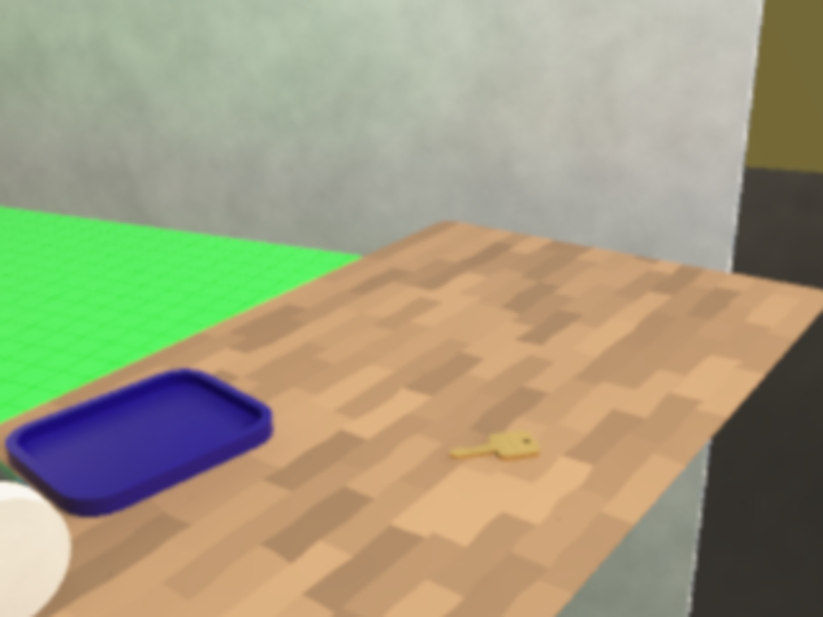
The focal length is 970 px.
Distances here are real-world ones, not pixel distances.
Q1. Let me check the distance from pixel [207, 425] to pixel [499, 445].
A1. 16 centimetres

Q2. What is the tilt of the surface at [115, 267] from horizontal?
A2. 0 degrees

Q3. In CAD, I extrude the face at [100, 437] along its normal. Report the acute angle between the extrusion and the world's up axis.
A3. 0 degrees

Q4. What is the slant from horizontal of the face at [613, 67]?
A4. 90 degrees

